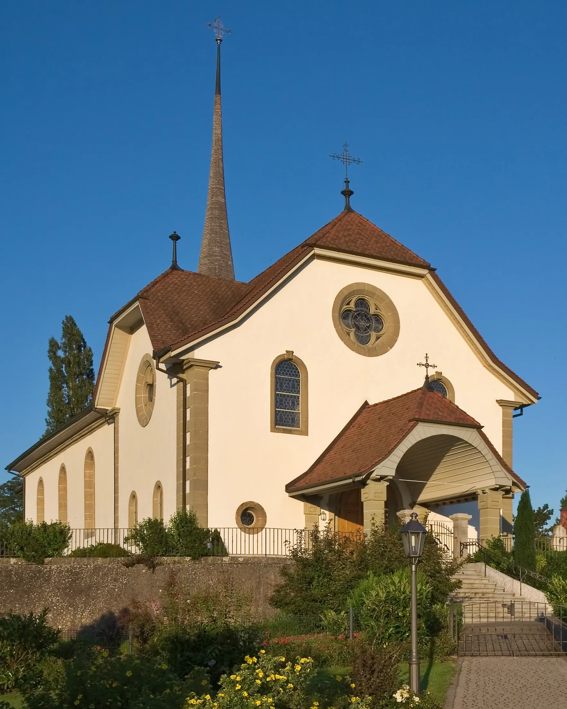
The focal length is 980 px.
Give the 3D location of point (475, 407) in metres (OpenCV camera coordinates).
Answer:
(5.64, 1.56, 28.95)

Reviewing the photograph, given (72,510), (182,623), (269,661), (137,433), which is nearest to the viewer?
(269,661)

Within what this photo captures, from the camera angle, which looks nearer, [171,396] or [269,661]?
[269,661]

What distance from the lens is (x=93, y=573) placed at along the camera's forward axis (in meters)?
20.9

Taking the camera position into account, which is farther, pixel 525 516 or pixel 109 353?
pixel 109 353

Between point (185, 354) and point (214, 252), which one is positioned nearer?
point (185, 354)

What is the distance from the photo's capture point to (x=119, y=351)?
1188 inches

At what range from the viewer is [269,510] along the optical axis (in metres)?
25.2

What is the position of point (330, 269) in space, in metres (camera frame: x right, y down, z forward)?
(1.32, -2.37, 27.56)

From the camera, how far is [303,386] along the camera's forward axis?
1047 inches

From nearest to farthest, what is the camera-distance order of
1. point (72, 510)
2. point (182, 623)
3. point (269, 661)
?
point (269, 661) < point (182, 623) < point (72, 510)

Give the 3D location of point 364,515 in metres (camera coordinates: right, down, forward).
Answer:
(1.96, 3.90, 23.91)

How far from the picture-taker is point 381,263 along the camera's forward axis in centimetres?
2811

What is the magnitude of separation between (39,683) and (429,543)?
9.47 m

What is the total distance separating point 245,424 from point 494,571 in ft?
23.5

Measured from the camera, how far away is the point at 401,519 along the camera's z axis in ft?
82.8

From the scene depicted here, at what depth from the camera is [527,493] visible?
83.1 ft

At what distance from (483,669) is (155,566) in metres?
8.03

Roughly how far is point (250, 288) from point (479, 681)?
1620cm

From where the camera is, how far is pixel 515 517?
82.7 ft

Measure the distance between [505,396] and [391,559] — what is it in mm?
10218

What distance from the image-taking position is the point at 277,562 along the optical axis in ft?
72.5

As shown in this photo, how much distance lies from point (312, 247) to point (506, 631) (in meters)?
12.0
